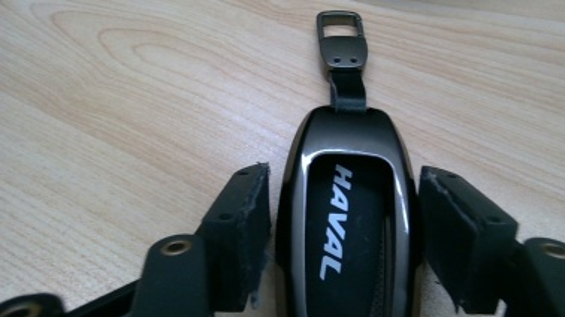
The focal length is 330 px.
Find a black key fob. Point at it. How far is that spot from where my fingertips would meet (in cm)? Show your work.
Where the fingertips would meet: at (342, 198), depth ≈ 11.2 cm
Black key fob: at (349, 248), depth ≈ 8.3 cm
Ahead = object depth − fingertip depth = 8.3 − 11.2 = -2.9 cm
Right of the fingertips ≈ -0.1 cm
Down from the fingertips ≈ 1.1 cm
Straight-line distance = √(ahead² + right² + down²) = √((-2.9)² + (-0.1)² + 1.1²) = 3.1 cm
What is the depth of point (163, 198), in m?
0.114
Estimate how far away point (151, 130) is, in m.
0.127
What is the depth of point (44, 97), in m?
0.135
